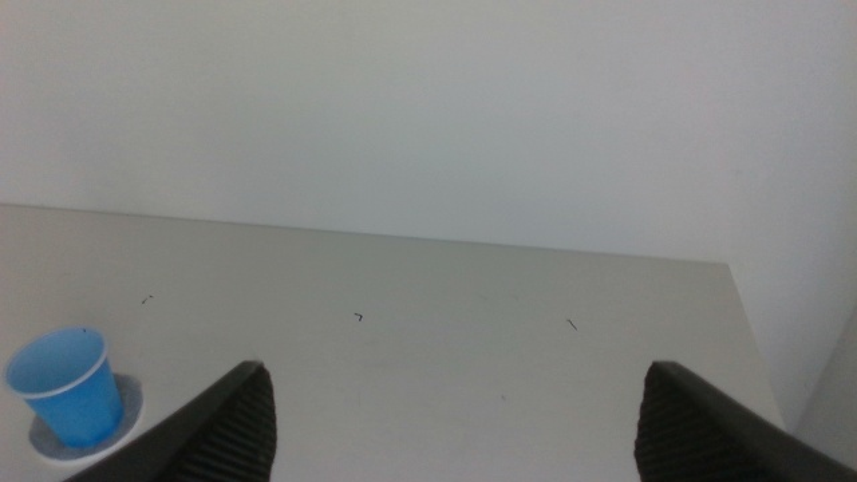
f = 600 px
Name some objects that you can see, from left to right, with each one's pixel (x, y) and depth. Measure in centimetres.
1. gray round coaster: [42, 438], 48.5 cm
2. blue plastic cup: [64, 375], 46.4 cm

